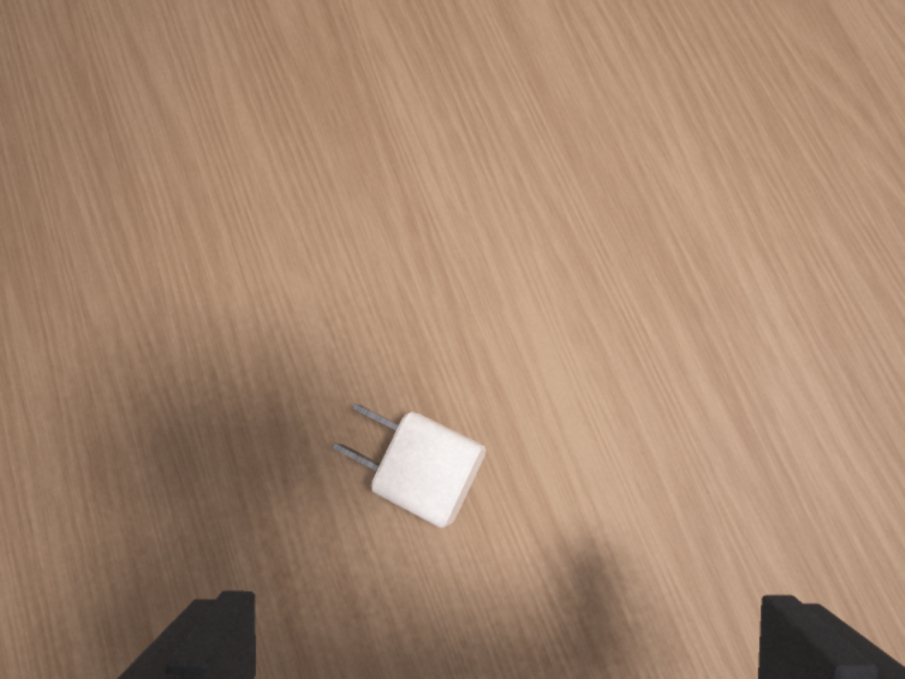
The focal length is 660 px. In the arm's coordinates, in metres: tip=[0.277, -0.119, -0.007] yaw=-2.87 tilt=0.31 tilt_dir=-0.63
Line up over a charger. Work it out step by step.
Charger: pixel (423, 467)
Where the gripper would land: (539, 551)
Offset right in the picture ~ -0.031 m
Offset up in the picture ~ 0.023 m
Picture right, in the arm's axes = (cos(yaw), sin(yaw)) = (cos(-2.87), sin(-2.87)) = (-0.963, -0.268)
Picture up, in the arm's axes = (-sin(yaw), cos(yaw)) = (0.268, -0.963)
Move = offset right * picture right + offset up * picture up = -0.031 * (-0.963, -0.268) + 0.023 * (0.268, -0.963) = (0.036, -0.014) m
New position = tip + move = (0.277, -0.119) + (0.036, -0.014) = (0.313, -0.133) m
Length of the move = sqrt(0.036**2 + (-0.014)**2) = 0.039 m
Lined up before the move (within 0.02 m)? 0.039 >= 0.02, so no
